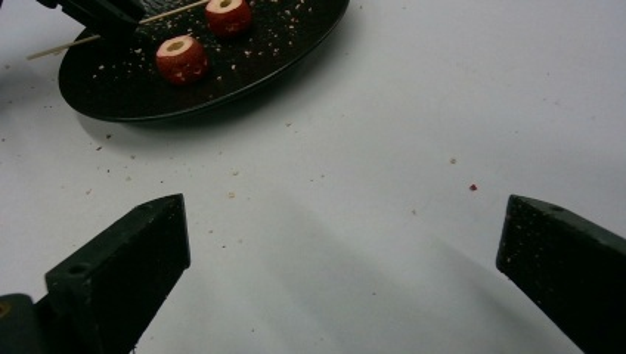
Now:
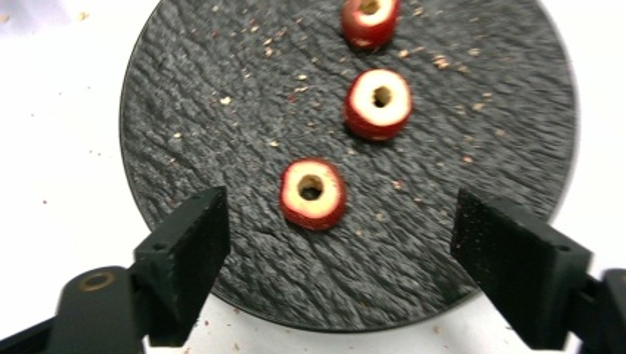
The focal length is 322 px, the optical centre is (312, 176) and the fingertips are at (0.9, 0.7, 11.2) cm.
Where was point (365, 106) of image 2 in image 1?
[215, 8]
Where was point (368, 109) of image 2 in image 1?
[216, 9]
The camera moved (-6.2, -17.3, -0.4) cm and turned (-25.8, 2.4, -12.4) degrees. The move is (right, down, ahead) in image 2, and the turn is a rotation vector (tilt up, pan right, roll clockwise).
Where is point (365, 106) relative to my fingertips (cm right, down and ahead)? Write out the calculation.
Same point in image 1: (215, 8)
Lens distortion: small
Without the rotation = (215, 8) rotated by (25.8, -2.4, 12.4) degrees = (226, -296)
Parallax in y = -296 - 106 = -402 px
Pixels from centre = -296 - 176 = -472 px
Depth = (focal length × move down - pixels from centre × move ahead) / parallax = (322 × (-17.3) - (-472) × (-0.4)) / (-402) = (-5570.6 - 188.8) / (-402) = -5759.4 / (-402) = 14.3 cm
Right of the camera = (x - centre x) × depth / focal length = (365 - 312) × 14.3 / 322 = 2.4 cm
Down from the camera = (y - centre y) × depth / focal length = (106 - 176) × 14.3 / 322 = -3.1 cm
Offset = (right, down, depth) - fingertips = (2.4, -3.1, 14.3) - (0.9, 0.7, 11.2) = (1.5, -3.8, 3.1) cm
Between the fingers? no
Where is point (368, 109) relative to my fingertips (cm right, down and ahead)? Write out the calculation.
Same point in image 1: (216, 9)
Lens distortion: small
Without the rotation = (216, 9) rotated by (25.8, -2.4, 12.4) degrees = (228, -293)
Parallax in y = -293 - 109 = -402 px
Pixels from centre = -293 - 176 = -469 px
Depth = (focal length × move down - pixels from centre × move ahead) / parallax = (322 × (-17.3) - (-469) × (-0.4)) / (-402) = (-5570.6 - 187.6) / (-402) = -5758.2 / (-402) = 14.3 cm
Right of the camera = (x - centre x) × depth / focal length = (368 - 312) × 14.3 / 322 = 2.5 cm
Down from the camera = (y - centre y) × depth / focal length = (109 - 176) × 14.3 / 322 = -3.0 cm
Offset = (right, down, depth) - fingertips = (2.5, -3.0, 14.3) - (0.9, 0.7, 11.2) = (1.6, -3.7, 3.1) cm
Between the fingers? no
